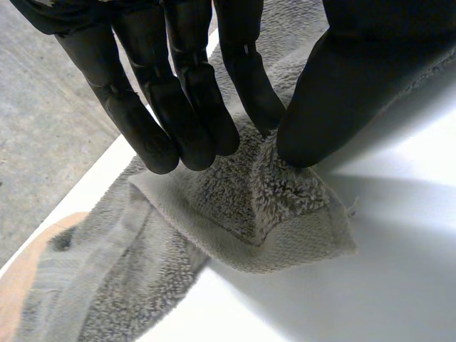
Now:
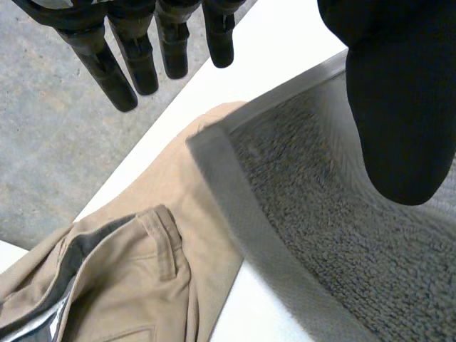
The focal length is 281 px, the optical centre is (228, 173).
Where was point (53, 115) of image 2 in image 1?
out of view
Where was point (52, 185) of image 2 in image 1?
out of view
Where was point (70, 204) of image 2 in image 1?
out of view
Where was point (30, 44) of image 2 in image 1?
out of view
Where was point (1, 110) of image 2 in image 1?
out of view
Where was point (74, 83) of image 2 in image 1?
out of view
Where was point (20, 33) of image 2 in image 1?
out of view
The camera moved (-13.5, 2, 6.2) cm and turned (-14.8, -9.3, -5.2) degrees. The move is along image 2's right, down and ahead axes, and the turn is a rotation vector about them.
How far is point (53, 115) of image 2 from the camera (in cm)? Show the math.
Same point in image 1: out of view, so can't triangulate
Estimated depth ≈ 46.8 cm
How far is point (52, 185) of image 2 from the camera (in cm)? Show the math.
Same point in image 1: out of view, so can't triangulate
Estimated depth ≈ 50.3 cm
